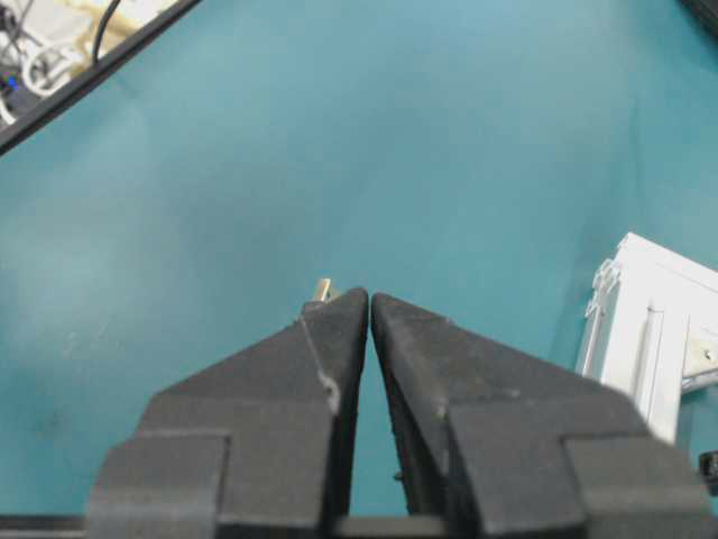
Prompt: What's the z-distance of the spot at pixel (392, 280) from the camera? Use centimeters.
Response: Its depth is about 29.1 cm.

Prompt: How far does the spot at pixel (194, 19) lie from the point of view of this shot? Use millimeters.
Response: Around 353 mm.

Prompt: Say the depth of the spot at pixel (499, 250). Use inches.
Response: Somewhere near 12.2 in.

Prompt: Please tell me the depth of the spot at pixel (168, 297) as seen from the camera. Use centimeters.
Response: About 26.3 cm from the camera.

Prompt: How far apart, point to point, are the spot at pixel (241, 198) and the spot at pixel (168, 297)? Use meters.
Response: roughly 0.058 m

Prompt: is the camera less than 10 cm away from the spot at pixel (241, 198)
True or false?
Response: false

